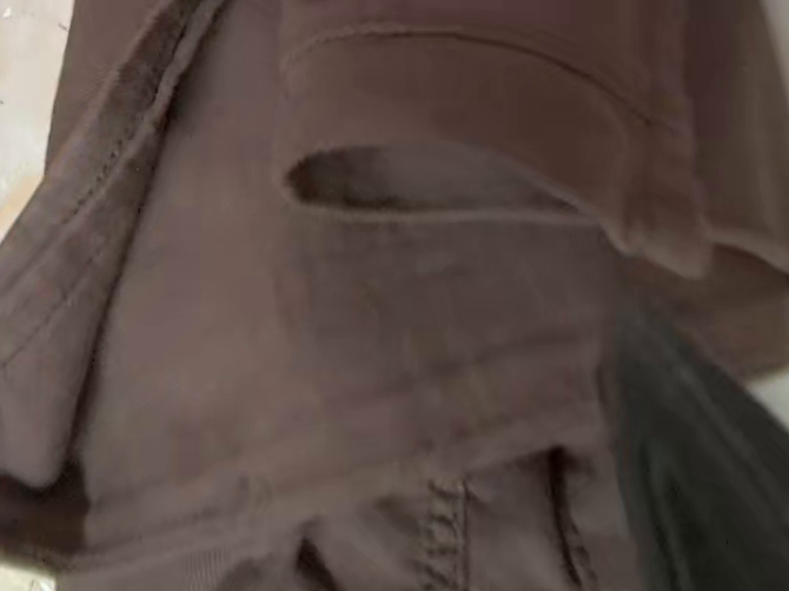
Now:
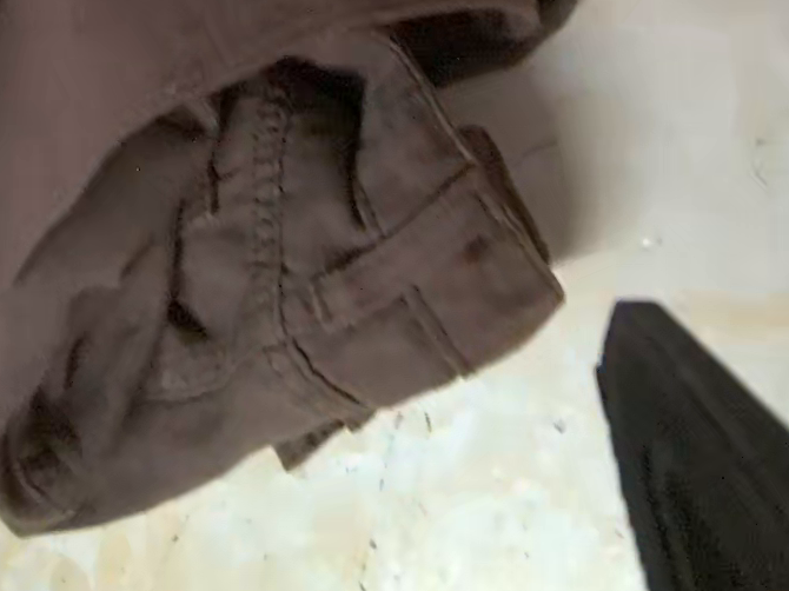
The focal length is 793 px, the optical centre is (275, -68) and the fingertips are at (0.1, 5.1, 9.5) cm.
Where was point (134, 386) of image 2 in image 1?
out of view
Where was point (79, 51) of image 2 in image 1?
[291, 343]
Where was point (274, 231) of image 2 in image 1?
[457, 539]
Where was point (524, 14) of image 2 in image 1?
out of view
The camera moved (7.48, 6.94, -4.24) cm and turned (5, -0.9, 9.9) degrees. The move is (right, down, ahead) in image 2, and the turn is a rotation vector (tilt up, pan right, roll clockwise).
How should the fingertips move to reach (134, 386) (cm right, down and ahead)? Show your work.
In image 1: out of view, so can't triangulate
Depth by eye ≈ 24.7 cm
Right of the camera ≈ -4.4 cm
Down from the camera ≈ 13.2 cm
From the fingertips = (right, down, depth) − fingertips = (-4.4, 13.2, 24.7) − (0.1, 5.1, 9.5) = (-4.5, 8.1, 15.2) cm
Between the fingers? no
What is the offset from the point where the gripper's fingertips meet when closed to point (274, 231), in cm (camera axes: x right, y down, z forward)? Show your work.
In image 1: (457, 539)
Lens distortion: small
Without the rotation = (457, 539) rotated by (-5, 0.9, -9.9) degrees = (600, 614)
Disparity in y = 614 − 231 = 383 px
Pixels from centre = 614 − (-68) = 682 px
Depth = (focal length × move down − pixels from centre × move ahead) / disparity = (793 × 6.94 − 682 × (-4.24)) / 383 = (5503.42 − (-2891.68)) / 383 = 8395.1 / 383 = 21.9 cm
Right of the camera ≈ 0.0 cm
Down from the camera ≈ 7.7 cm
From the fingertips = (right, down, depth) − fingertips = (0.0, 7.7, 21.9) − (0.1, 5.1, 9.5) = (-0.1, 2.6, 12.4) cm
Between the fingers? no
